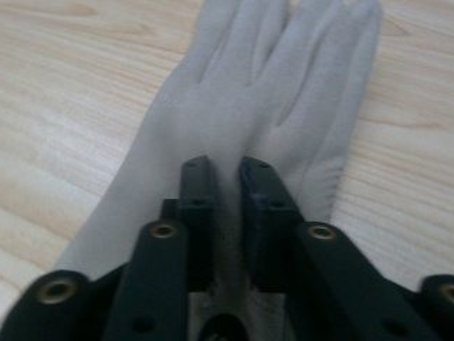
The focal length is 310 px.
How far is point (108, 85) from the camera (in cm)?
14.5
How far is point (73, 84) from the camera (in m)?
0.145
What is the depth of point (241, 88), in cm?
13.4
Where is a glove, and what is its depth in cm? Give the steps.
Pixel: (260, 95)
Endpoints: (153, 101), (333, 194)
Apparent size = √((333 - 153)² + (194 - 101)²) = 203 px
Real size ≈ 7.7 cm
Distance = focal length × real size / apparent size = 310 × 7.7 / 203 = 11.8 cm
